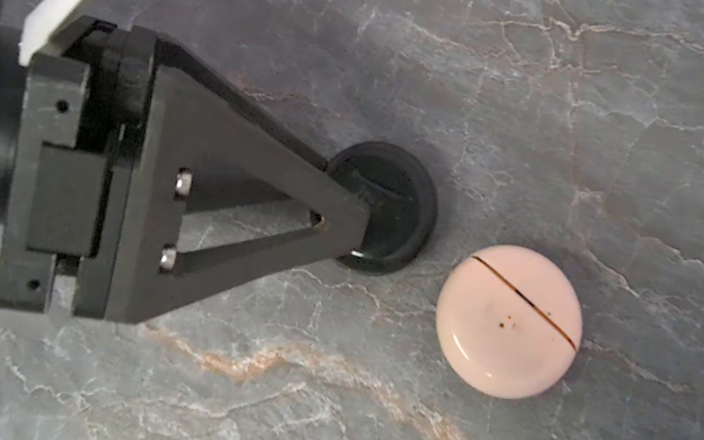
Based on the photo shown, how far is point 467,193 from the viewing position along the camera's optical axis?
0.816ft

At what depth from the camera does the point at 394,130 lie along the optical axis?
0.850ft

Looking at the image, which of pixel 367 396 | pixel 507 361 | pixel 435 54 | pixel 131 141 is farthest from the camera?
pixel 435 54

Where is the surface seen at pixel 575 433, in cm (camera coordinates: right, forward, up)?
(7.9, 22.3, -7.0)

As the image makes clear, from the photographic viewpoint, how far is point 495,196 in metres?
0.247

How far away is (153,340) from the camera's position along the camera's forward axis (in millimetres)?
251

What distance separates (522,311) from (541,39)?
0.373ft

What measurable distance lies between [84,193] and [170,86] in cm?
3.4

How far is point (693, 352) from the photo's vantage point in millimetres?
224

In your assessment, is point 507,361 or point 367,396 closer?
point 507,361

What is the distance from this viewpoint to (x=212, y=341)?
0.812 feet

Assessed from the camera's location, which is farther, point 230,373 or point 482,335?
point 230,373

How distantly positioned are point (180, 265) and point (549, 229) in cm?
14.0

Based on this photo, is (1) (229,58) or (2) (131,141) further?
(1) (229,58)

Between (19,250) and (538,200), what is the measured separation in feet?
0.597

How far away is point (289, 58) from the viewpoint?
274 mm

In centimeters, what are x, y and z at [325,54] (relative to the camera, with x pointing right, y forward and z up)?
(-1.2, 27.3, 7.0)

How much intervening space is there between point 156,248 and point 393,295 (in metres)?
0.103

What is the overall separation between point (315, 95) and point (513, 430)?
14.9 cm

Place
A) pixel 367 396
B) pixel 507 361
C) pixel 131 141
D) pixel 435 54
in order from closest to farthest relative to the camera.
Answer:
pixel 131 141 → pixel 507 361 → pixel 367 396 → pixel 435 54

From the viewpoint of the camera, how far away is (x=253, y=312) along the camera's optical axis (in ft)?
0.814

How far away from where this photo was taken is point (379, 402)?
0.234 m

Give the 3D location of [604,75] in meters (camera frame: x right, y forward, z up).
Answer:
(0.103, 0.253, 0.056)
